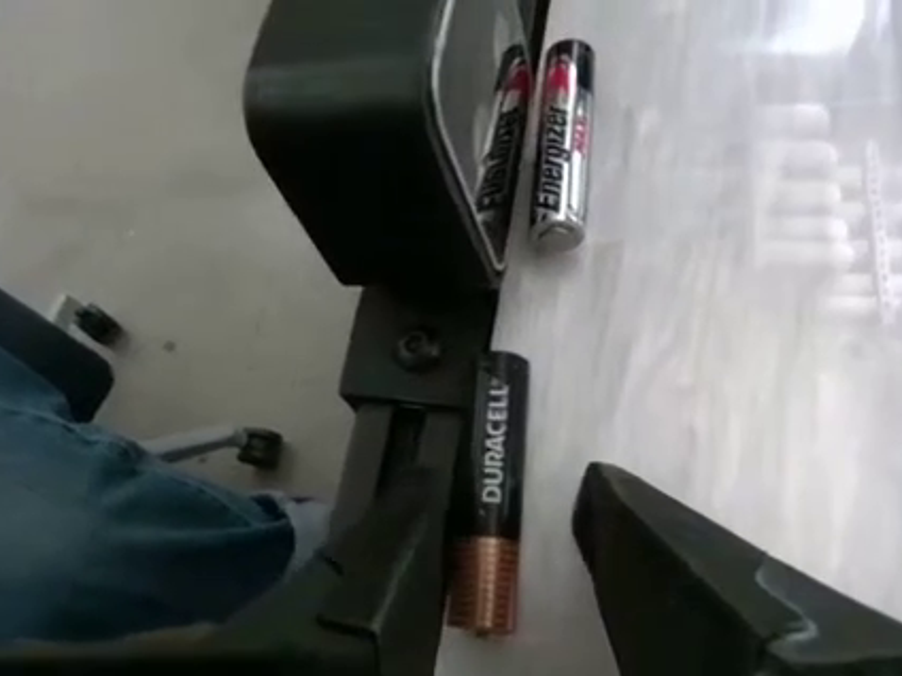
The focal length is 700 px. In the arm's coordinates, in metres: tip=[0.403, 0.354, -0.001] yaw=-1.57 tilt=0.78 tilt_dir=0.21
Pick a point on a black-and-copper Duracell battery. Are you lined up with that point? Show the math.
Black-and-copper Duracell battery: at (481, 613)
Where the gripper would land if it went straight down: (530, 500)
Gap right in the picture ≈ -0.005 m
Gap up in the picture ≈ -0.018 m
Picture right, in the arm's axes = (cos(yaw), sin(yaw)) = (cos(-1.57), sin(-1.57)) = (0.001, -1.000)
Picture up, in the arm's axes = (-sin(yaw), cos(yaw)) = (1.000, 0.001)
Move = gap right * picture right + gap up * picture up = -0.005 * (0.001, -1.000) + (-0.018) * (1.000, 0.001) = (-0.018, 0.005) m
Target = tip + move = (0.403, 0.354) + (-0.018, 0.005) = (0.385, 0.359) m
Distance to move = sqrt((-0.018)^2 + 0.005^2) = 0.019 m
Lined up (within 0.02 m)? 0.019 < 0.02, so yes
